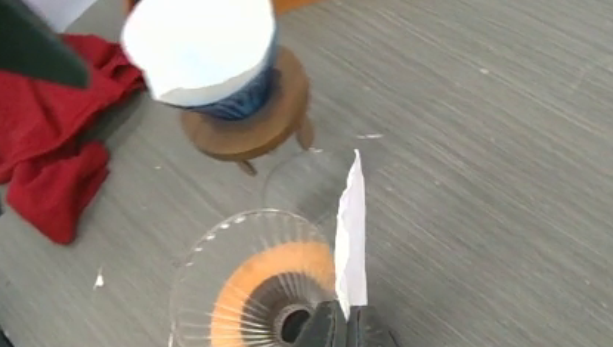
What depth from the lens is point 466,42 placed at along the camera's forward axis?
2.061 ft

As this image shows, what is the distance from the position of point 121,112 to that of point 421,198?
0.356 m

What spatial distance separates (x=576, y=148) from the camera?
535 millimetres

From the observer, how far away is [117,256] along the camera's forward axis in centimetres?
63.1

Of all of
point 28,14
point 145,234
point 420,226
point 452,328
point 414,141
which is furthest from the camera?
point 145,234

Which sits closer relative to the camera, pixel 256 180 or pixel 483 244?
pixel 483 244

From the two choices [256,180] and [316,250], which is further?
[256,180]

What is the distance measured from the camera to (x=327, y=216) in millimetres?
579

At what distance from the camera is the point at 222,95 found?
0.410 m

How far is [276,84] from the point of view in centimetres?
47.4

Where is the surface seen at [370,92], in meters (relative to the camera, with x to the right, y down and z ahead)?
(0.064, -0.078, 0.633)

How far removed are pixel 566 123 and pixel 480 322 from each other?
196mm

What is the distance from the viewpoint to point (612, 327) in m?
0.453

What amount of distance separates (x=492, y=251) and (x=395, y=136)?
0.485 ft

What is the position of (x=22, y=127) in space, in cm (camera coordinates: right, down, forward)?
(-29.2, -4.5, 69.3)

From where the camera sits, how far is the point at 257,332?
39.1cm

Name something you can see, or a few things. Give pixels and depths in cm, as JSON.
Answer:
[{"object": "wooden stand", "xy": [244, 133], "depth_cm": 46.4}]

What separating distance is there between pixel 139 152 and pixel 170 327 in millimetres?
202
